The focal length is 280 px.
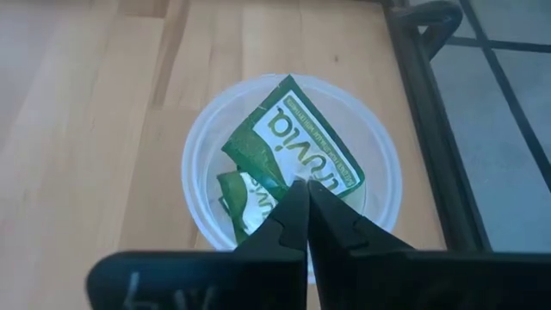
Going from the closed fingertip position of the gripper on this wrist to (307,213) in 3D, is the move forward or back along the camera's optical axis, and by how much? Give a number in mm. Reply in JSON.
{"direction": "back", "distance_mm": 28}

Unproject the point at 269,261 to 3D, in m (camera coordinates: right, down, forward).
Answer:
(-0.001, 0.013, 0.034)

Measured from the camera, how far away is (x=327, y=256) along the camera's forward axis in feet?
0.236

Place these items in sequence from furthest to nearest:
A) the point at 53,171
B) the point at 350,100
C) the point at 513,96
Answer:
the point at 513,96 → the point at 53,171 → the point at 350,100

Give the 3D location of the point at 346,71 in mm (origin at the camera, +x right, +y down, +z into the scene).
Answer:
(71, -83, 278)

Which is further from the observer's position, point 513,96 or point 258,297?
point 513,96

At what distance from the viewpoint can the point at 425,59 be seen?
279 millimetres

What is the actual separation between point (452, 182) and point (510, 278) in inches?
8.67

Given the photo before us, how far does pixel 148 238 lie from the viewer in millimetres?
190

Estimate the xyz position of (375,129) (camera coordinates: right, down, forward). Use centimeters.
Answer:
(5.4, -1.3, 14.9)

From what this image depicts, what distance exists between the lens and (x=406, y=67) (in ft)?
0.925

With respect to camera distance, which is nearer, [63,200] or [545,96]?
[63,200]

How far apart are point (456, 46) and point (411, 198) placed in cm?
177.5

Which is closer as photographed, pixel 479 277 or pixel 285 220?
pixel 479 277

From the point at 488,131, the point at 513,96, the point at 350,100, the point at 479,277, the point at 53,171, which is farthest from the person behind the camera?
the point at 513,96

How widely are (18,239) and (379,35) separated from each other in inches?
14.24

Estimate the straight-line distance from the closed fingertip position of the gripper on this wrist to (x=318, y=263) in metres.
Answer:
0.032

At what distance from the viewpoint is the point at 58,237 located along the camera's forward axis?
184 millimetres

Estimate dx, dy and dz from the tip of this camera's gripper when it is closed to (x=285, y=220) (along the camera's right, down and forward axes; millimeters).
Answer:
(-8, -1, -35)

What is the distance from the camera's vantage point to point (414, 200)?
0.226 metres

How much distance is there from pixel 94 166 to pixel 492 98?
5.901 feet

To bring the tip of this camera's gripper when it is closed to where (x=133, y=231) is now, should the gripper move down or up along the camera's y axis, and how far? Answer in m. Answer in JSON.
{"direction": "down", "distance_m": 0.035}

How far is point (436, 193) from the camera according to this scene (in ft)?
0.749

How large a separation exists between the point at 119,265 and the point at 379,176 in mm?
131

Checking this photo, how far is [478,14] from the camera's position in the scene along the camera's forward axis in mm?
1752

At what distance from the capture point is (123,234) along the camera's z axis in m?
0.190

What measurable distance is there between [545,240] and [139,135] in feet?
5.142
